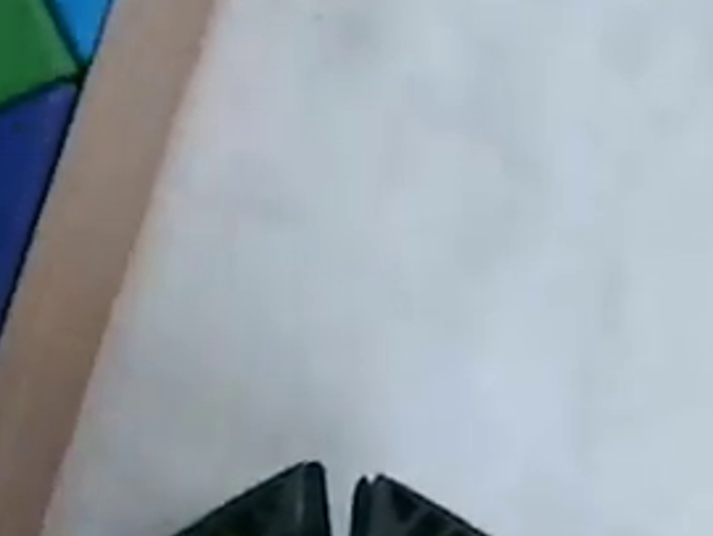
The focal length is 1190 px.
> Looking at this photo, what's the depth of point 254,402?
Approx. 12.9 centimetres.
> Looking at this photo, what's the depth of point 619,201?
Approx. 13.2 centimetres.
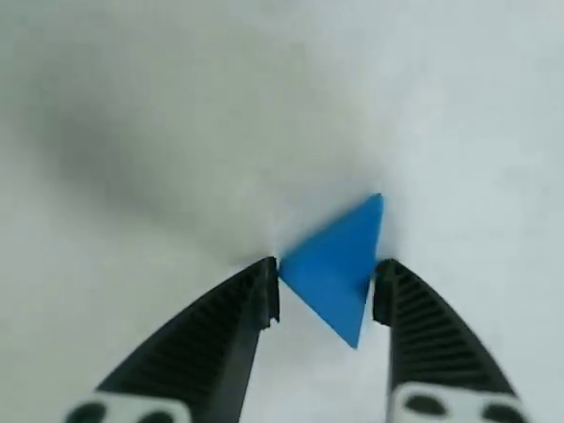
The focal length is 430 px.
> Looking at this photo, what's the depth of point 521,350?
Approx. 12.7 centimetres.
> Looking at this photo, what's the depth of point 31,76?
Approx. 10.8 centimetres.
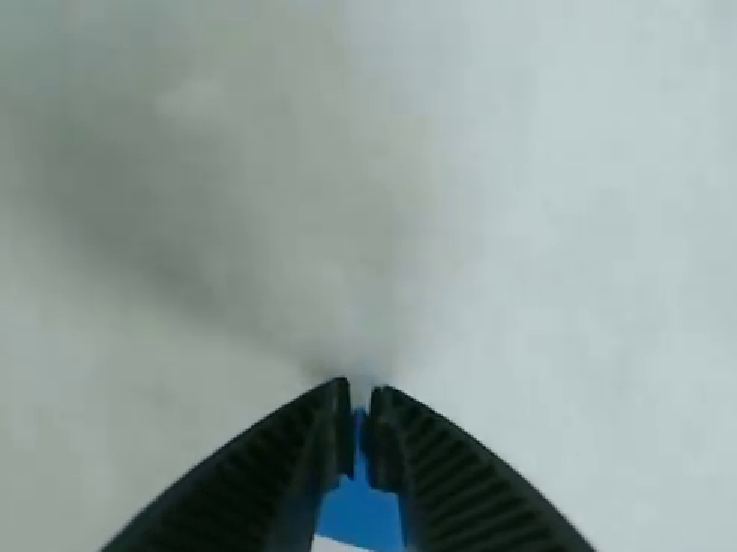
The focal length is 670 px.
> Looking at this photo, what's the depth of point 368,176?
Approx. 11.1 centimetres.
> Looking at this photo, what's the depth of point 167,119?
Approx. 11.1 centimetres.
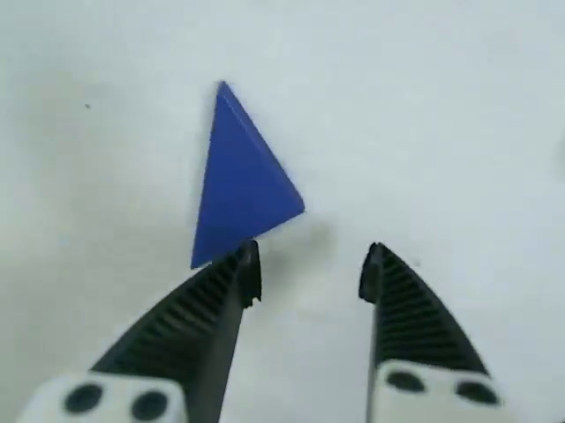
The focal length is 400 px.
> Looking at this photo, what's the depth of point 452,270?
Approx. 14.2 centimetres.
> Looking at this photo, what's the depth of point 288,327?
Approx. 15.9 centimetres.
